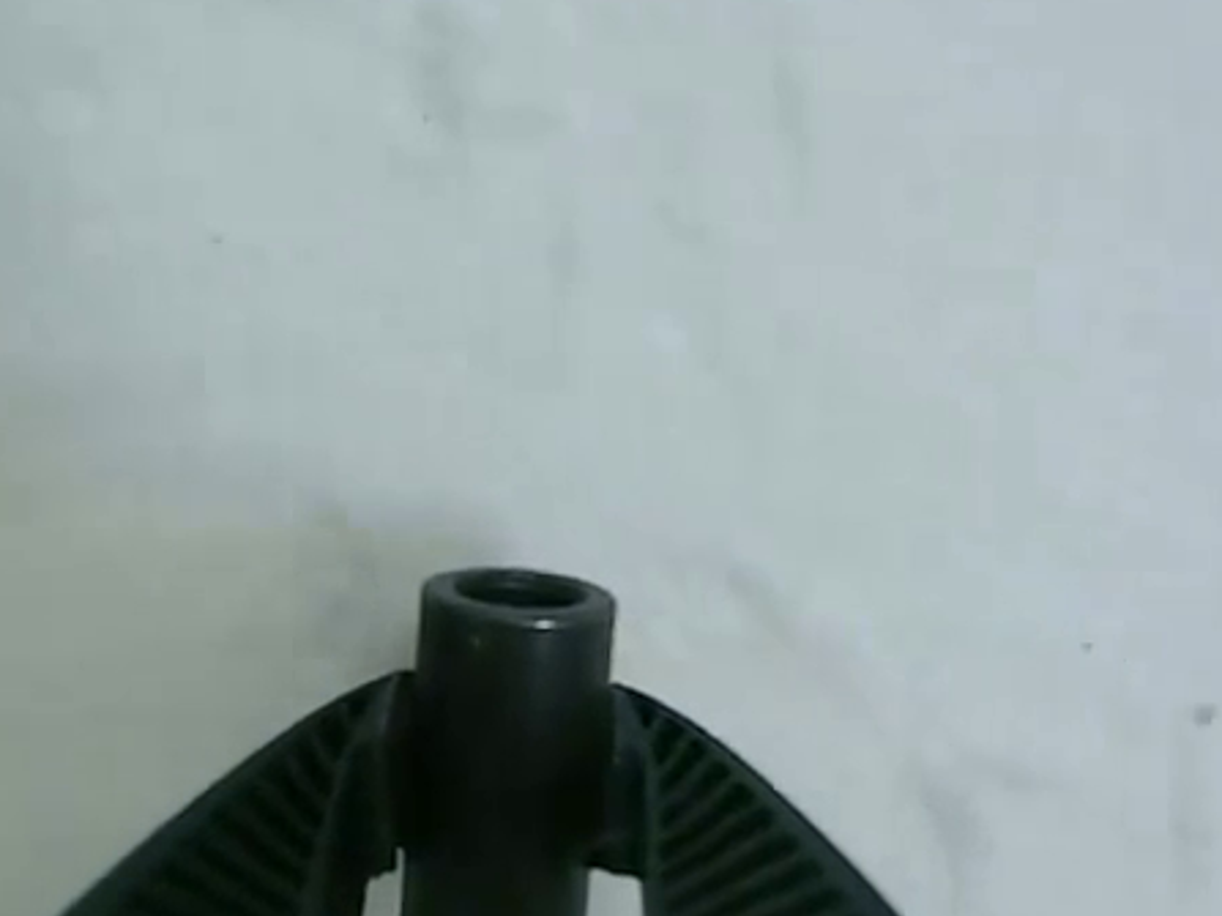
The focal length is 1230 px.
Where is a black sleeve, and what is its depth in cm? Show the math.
Location: (515, 772)
Opposite edges: (415, 764), (608, 783)
Size in pixels = sqrt((608 - 415)^2 + (783 - 764)^2) = 194 px
Real size: about 1.9 cm
Distance from the camera = focal length * real size / size in pixels = 1230 * 1.9 / 194 = 12.0 cm
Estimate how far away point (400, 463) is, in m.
0.140
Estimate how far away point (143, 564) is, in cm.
14.4
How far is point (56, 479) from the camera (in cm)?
14.3
